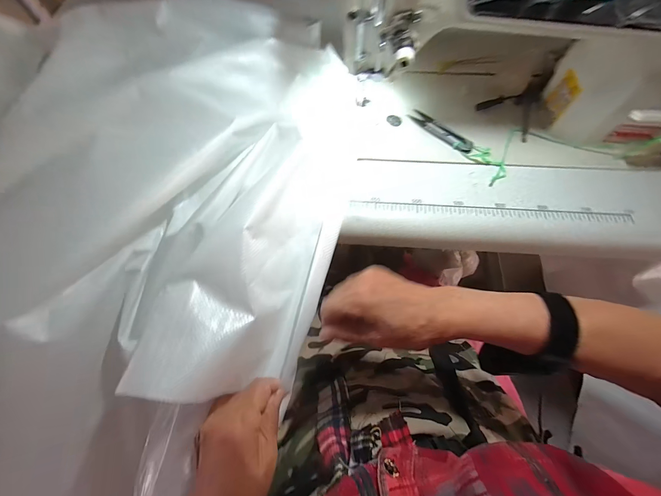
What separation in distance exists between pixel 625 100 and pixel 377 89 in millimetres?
281

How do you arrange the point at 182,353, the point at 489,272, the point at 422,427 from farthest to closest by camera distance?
the point at 489,272
the point at 422,427
the point at 182,353

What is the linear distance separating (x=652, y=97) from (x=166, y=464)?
591 millimetres

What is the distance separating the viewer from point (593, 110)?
333 millimetres

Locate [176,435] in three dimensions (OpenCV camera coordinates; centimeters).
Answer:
(-13.6, 16.6, 25.6)

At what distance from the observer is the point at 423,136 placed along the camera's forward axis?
39.0 cm

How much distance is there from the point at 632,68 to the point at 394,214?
266 mm

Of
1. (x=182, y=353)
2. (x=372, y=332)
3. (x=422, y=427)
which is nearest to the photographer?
(x=182, y=353)

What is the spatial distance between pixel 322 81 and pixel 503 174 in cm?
26.2

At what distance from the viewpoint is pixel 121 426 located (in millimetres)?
331

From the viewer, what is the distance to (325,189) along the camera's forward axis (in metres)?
0.342

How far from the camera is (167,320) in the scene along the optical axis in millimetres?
238

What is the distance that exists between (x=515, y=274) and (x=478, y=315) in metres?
0.730

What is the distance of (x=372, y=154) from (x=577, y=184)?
0.820 feet

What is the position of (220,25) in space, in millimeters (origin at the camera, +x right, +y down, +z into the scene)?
(-147, -297, 385)

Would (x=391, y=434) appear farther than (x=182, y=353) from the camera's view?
Yes

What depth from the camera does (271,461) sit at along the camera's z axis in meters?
0.245

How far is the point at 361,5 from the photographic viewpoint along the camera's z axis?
26.7 centimetres

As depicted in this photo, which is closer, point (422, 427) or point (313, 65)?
point (422, 427)

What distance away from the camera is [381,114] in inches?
16.06

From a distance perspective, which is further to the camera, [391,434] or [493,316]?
[391,434]

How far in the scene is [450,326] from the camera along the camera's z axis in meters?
0.253

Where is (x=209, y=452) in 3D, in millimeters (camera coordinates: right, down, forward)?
(-99, 168, 237)
